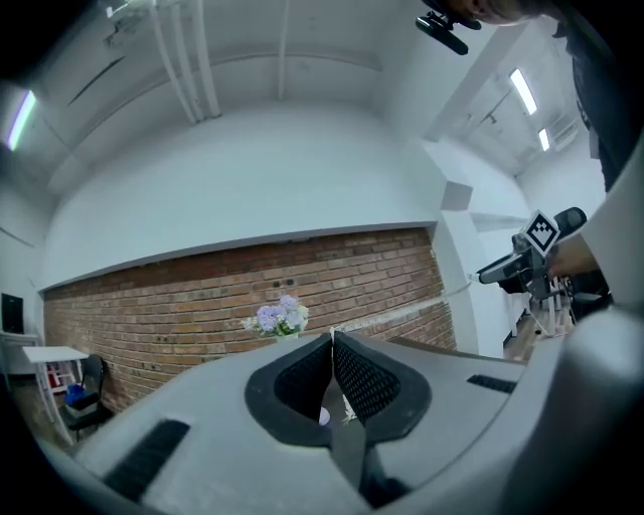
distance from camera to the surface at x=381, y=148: 107.7 centimeters
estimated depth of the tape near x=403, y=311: 84.4 centimeters
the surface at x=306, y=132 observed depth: 96.7 centimeters
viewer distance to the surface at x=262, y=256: 78.8 centimeters
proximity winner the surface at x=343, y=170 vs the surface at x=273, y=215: The surface at x=273, y=215
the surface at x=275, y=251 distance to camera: 81.0 centimeters
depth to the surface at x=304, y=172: 83.8 centimeters
